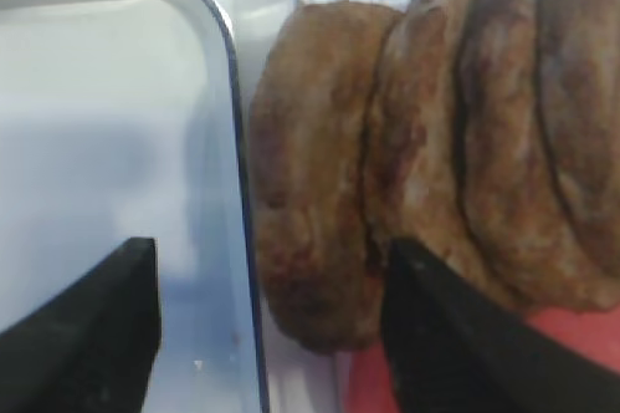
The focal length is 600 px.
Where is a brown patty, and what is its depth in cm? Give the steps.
Pixel: (519, 224)
Edges: (475, 7), (567, 308)
Apparent size = √((567 - 475)² + (308 - 7)²) = 315 px
Physical size ≈ 7.6 cm
Distance = focal length · physical size / apparent size = 600 · 7.6 / 315 = 14.5 cm
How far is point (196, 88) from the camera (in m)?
0.196
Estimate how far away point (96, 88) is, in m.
0.197
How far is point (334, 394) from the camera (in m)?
0.220
